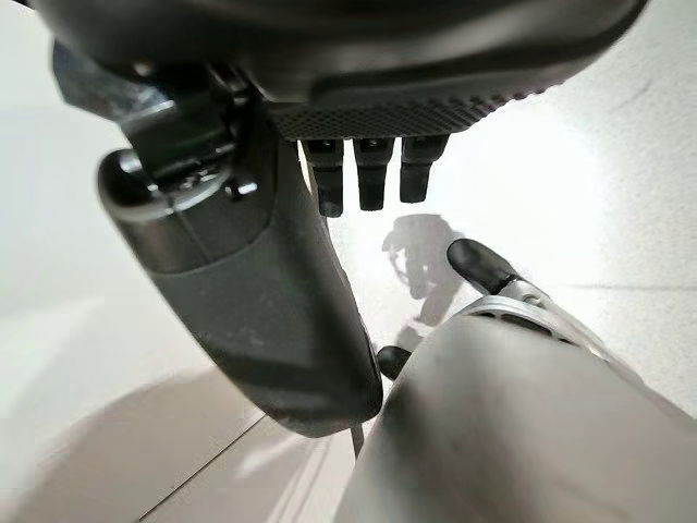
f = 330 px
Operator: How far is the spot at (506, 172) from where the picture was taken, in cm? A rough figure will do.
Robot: 61 cm
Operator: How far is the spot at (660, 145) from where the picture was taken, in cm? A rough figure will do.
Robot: 53 cm
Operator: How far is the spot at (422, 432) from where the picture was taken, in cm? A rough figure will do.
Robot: 13 cm
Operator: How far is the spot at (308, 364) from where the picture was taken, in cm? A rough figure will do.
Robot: 7 cm
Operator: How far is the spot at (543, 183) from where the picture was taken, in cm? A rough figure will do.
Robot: 59 cm
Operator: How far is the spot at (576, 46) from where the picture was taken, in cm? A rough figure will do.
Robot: 5 cm
